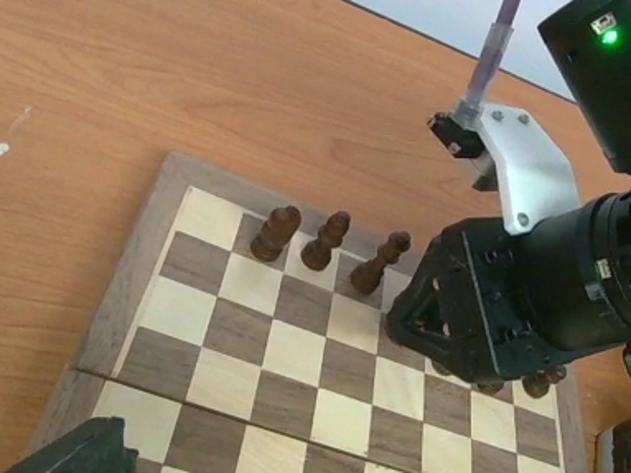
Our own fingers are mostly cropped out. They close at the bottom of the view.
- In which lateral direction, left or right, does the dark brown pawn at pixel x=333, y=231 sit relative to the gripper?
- left
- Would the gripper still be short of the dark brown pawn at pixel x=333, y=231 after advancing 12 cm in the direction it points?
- Yep.
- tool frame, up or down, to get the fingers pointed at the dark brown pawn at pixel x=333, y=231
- Down.
